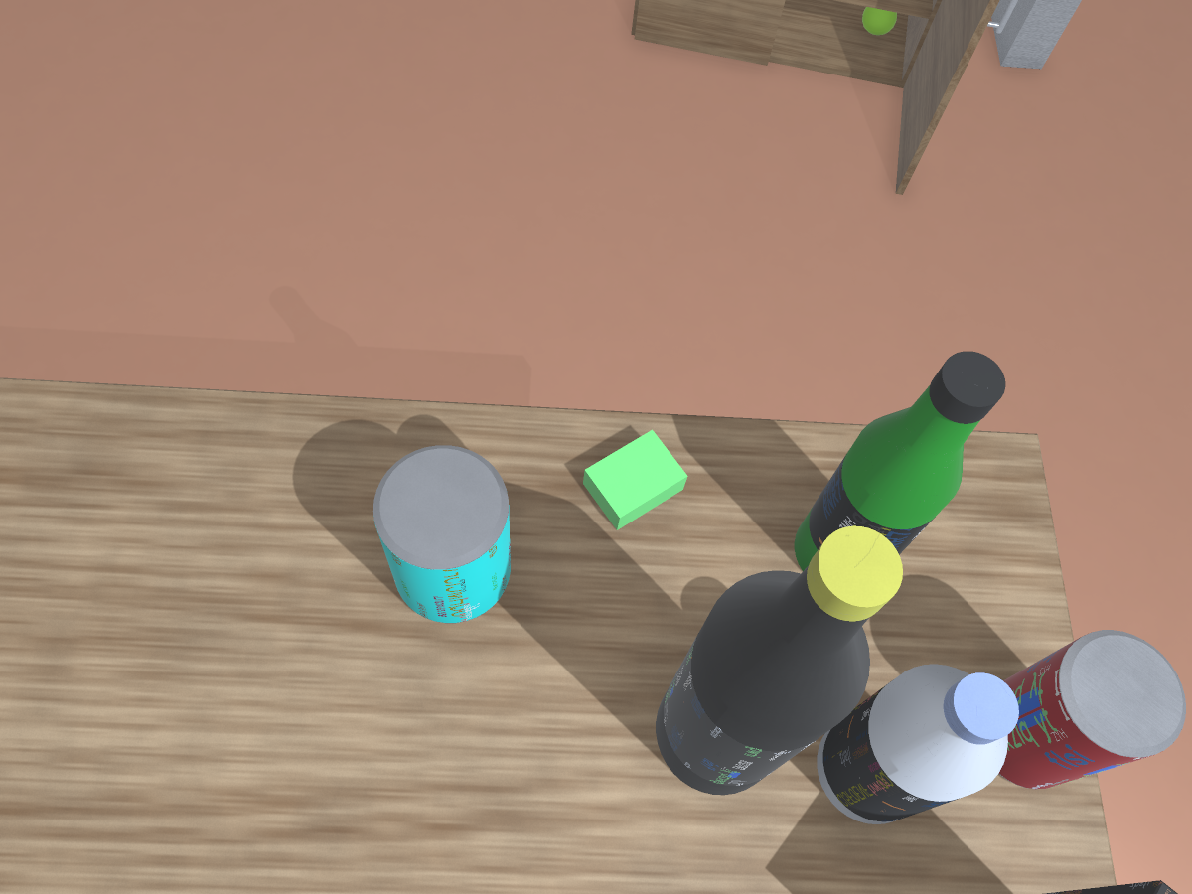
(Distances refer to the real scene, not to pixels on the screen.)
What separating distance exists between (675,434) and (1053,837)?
13.37 inches

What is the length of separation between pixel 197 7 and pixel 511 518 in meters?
1.898

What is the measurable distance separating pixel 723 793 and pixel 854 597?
29.5 cm

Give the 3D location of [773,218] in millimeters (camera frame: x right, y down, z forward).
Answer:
(339, -438, 2004)

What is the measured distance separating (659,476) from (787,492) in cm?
9.3

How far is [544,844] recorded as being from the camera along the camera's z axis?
603mm

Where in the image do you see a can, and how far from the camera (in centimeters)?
(445, 531), 56.6 centimeters

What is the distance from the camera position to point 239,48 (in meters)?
2.106

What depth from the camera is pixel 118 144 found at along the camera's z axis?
78.03 inches

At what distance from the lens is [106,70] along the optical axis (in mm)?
2059

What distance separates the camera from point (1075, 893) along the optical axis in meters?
0.529

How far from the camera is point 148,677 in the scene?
63.0 cm

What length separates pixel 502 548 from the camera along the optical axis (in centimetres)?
59.3

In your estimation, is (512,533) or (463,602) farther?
(512,533)

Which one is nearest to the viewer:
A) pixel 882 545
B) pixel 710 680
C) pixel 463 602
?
pixel 882 545

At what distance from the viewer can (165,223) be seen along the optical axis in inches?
75.24

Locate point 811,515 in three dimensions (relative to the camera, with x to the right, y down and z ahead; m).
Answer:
(0.135, 0.043, 0.656)

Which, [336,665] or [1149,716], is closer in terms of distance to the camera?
[1149,716]
